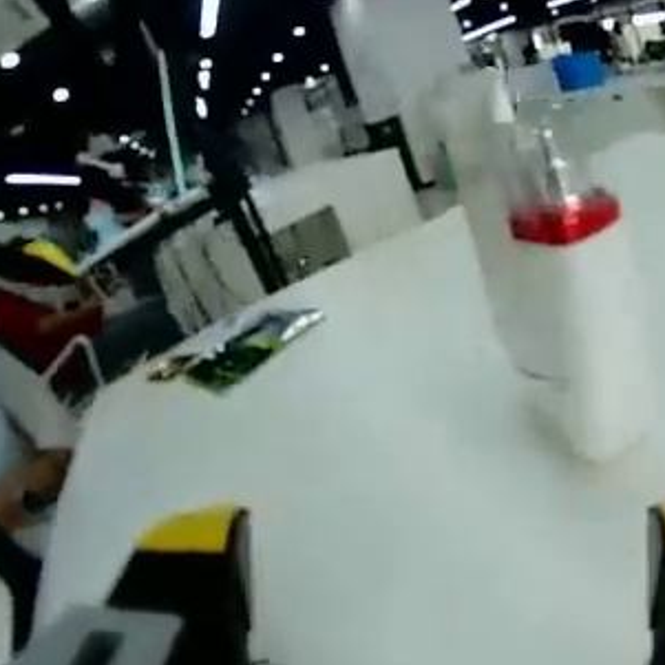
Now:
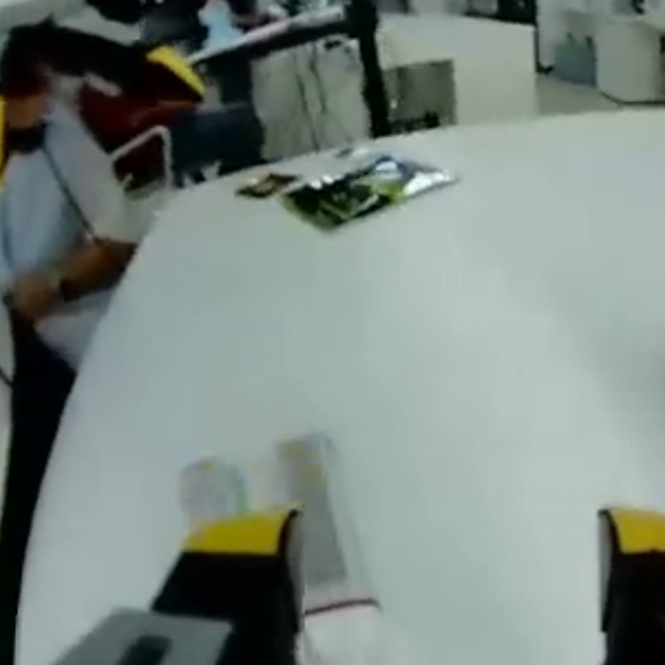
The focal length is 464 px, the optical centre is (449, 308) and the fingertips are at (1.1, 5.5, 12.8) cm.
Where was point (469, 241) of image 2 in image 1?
[346, 365]
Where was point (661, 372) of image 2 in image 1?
[515, 417]
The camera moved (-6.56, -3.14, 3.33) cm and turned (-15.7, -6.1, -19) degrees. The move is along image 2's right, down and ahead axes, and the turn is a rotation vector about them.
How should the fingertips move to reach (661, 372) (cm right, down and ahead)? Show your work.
Match in image 1: (515, 417)
Lens distortion: too large to triangulate
Depth by eye ≈ 23.6 cm
Right of the camera ≈ 11.8 cm
Down from the camera ≈ 3.6 cm
From the fingertips = (right, down, depth) - fingertips = (11.8, 3.6, 23.6) - (1.1, 5.5, 12.8) = (10.7, -1.9, 10.8) cm
Between the fingers? no
